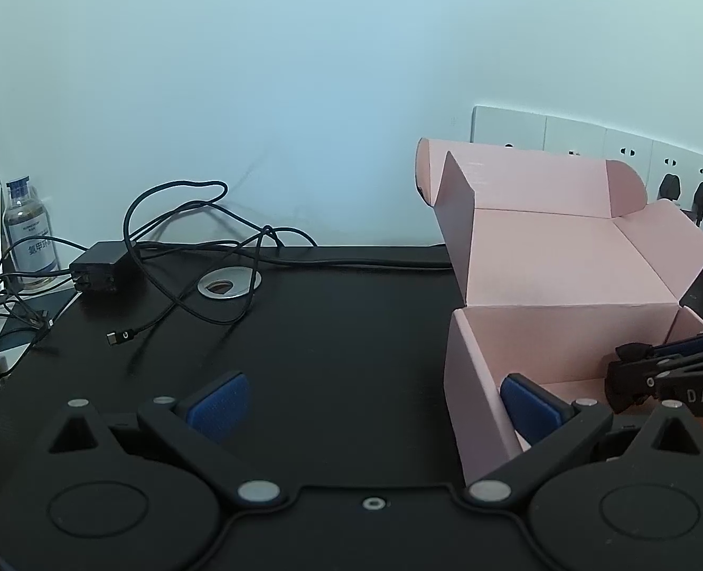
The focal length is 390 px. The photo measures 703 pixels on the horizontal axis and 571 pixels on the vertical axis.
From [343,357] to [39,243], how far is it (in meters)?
0.444

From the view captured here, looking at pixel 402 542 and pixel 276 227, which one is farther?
pixel 276 227

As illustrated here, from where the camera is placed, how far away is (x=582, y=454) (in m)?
0.070

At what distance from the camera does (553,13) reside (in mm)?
323

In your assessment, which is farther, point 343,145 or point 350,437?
point 343,145

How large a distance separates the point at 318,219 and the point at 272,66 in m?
0.178

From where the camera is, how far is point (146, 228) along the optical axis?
0.435 metres

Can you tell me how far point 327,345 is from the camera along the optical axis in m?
0.274

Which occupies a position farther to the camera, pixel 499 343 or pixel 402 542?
pixel 499 343

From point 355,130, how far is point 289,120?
0.230ft

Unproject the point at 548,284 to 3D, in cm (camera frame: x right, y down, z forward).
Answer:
(11.8, 0.0, 21.7)

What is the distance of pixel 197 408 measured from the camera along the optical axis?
0.100 meters

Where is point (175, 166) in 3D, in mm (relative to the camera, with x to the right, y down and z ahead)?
(-202, -135, 405)

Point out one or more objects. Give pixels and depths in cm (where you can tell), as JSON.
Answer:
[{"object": "box", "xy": [558, 265], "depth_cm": 23.2}, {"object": "black desk", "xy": [330, 339], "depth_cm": 28.1}, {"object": "clear bottle", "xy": [30, 229]}, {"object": "black charger", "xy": [97, 269], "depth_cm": 31.5}]

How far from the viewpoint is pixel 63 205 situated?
1.370 feet

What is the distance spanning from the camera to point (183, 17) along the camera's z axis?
0.328 m

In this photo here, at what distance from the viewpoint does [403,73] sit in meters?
0.365

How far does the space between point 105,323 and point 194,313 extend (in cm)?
9.3
